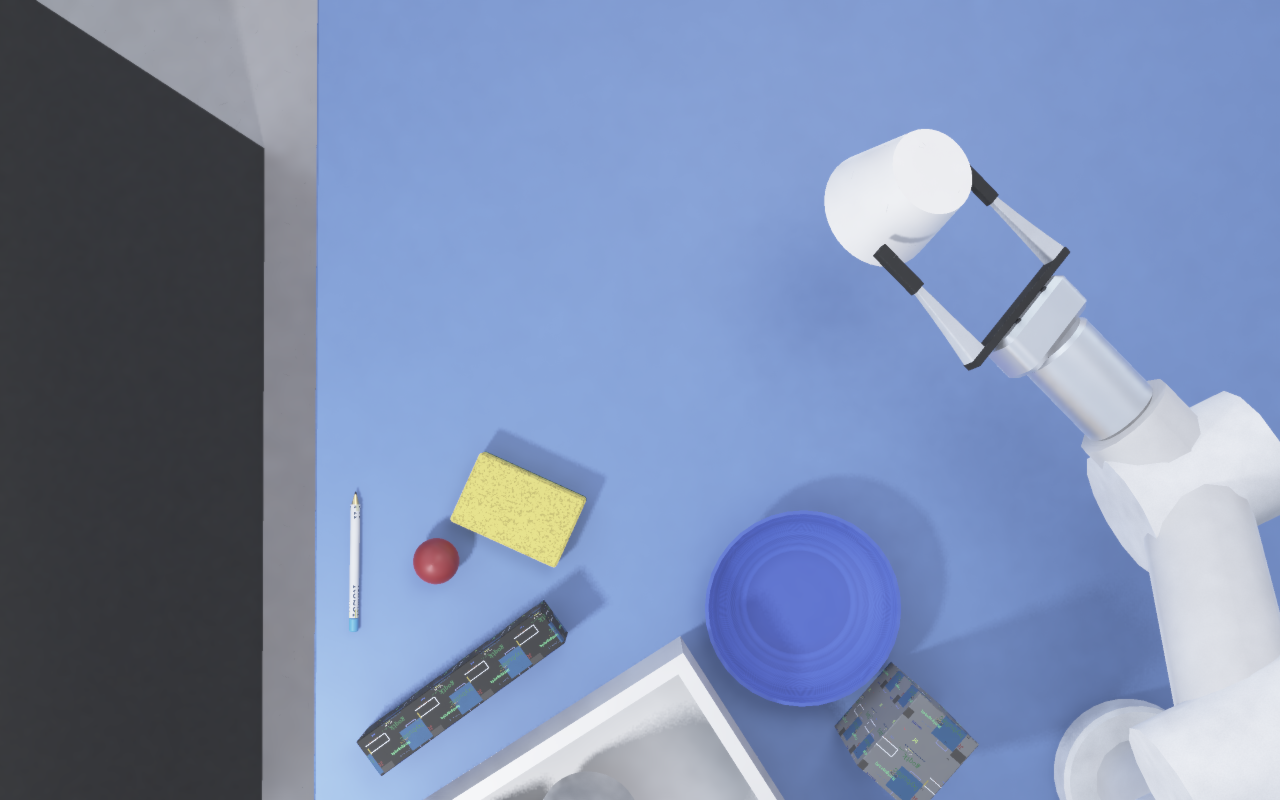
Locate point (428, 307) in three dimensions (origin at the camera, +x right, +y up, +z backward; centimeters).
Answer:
(-18.6, 8.1, -115.2)

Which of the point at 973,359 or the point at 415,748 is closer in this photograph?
the point at 973,359

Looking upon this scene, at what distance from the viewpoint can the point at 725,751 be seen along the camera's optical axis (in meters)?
1.151

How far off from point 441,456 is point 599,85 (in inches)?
13.96

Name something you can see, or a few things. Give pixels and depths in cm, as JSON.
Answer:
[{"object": "bowl", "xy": [803, 608], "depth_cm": 114.9}, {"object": "cup", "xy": [897, 194], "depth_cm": 88.2}]

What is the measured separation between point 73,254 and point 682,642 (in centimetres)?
76.5

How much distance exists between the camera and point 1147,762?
0.823 m

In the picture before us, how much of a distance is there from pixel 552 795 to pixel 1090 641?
1.604 ft

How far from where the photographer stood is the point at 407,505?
1.153 metres

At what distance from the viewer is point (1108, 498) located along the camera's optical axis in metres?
0.966

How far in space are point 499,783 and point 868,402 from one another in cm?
45.2

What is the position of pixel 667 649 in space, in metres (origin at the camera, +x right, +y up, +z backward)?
(0.024, -0.216, -1.131)

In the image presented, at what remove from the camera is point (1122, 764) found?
1.084 metres

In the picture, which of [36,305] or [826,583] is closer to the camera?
[826,583]

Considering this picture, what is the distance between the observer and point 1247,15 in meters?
1.150

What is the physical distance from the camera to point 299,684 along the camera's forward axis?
6.793 feet

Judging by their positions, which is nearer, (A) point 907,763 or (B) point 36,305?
(A) point 907,763

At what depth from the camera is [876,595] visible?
1.135m
